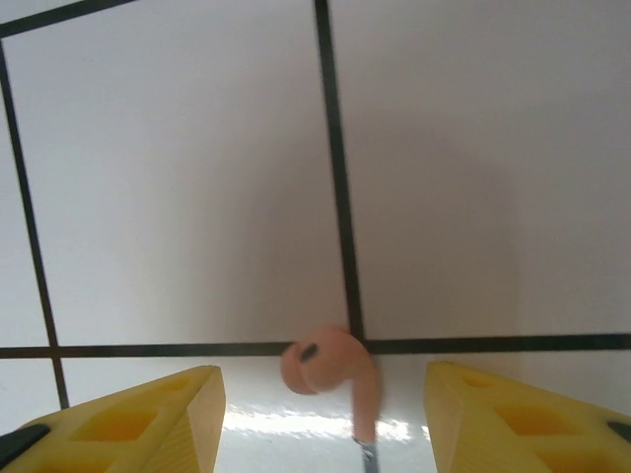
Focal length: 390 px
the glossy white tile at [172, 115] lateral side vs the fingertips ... left
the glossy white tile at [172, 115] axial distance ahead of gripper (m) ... 0.042
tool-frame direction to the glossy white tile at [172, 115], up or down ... up
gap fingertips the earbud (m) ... 0.009
